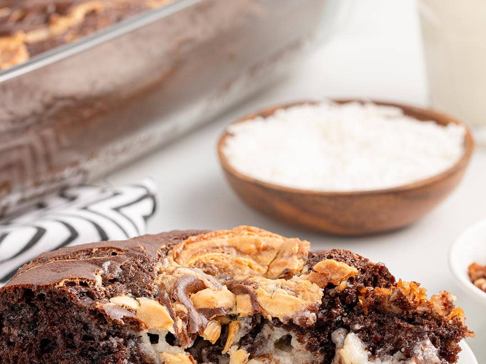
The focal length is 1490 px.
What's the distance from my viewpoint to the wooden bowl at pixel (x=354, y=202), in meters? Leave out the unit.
0.584

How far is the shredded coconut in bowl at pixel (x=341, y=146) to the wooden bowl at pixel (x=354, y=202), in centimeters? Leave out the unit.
4.8

